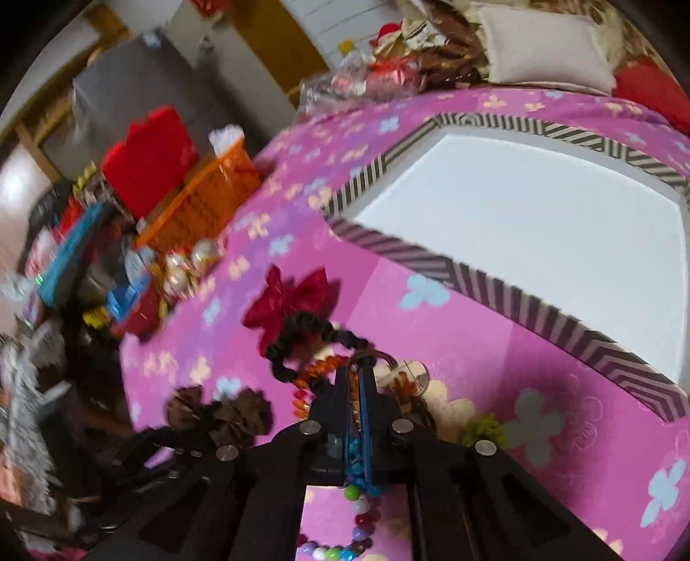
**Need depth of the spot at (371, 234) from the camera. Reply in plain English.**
The spot at (371, 234) has a depth from the camera of 194 mm.

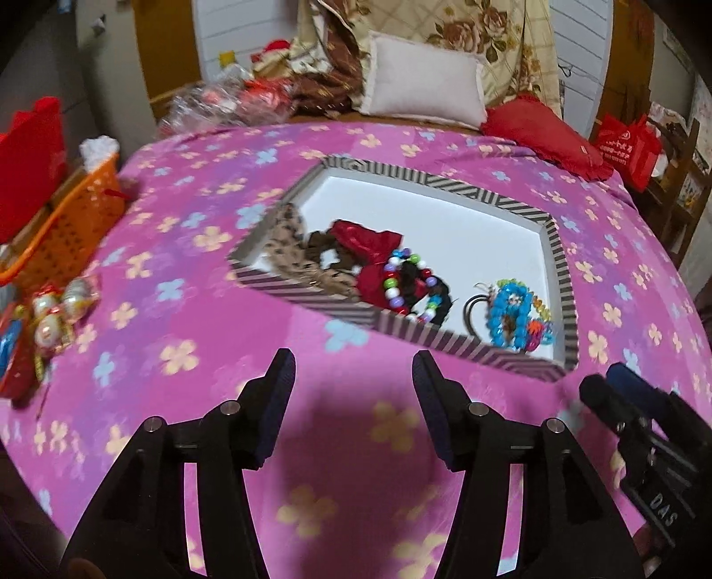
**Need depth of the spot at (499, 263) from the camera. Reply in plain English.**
The spot at (499, 263) has a depth from the camera of 277 mm.

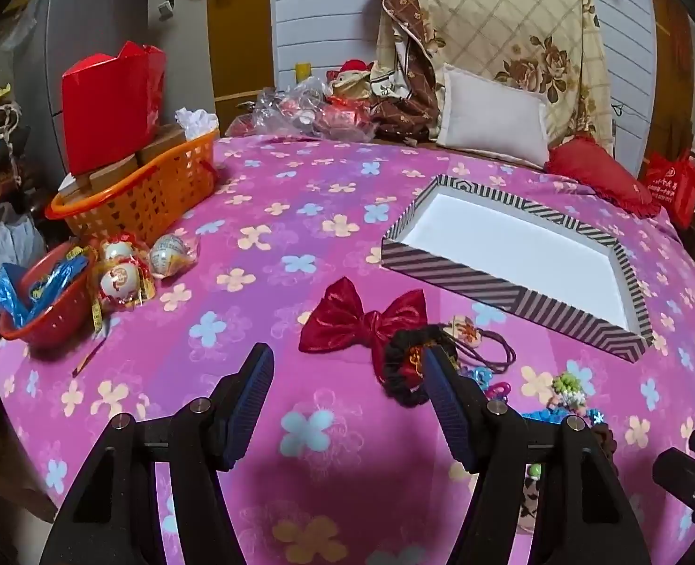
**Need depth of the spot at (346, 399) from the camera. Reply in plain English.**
The spot at (346, 399) has a depth from the camera of 198 mm.

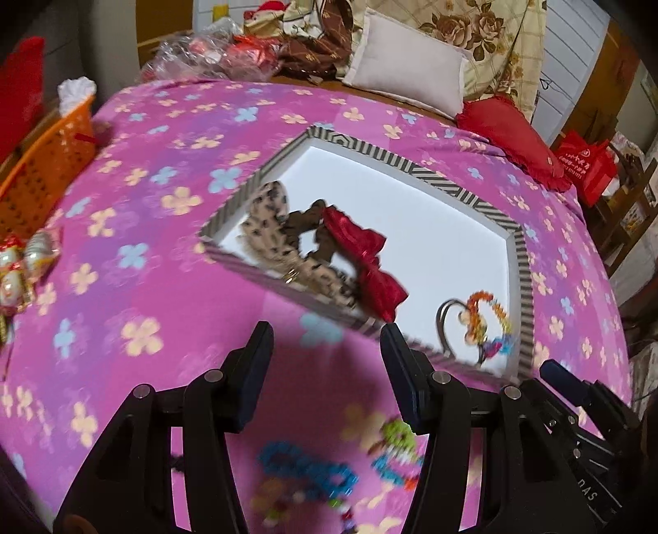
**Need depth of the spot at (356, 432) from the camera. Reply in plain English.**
The spot at (356, 432) has a depth from the camera of 162 mm.

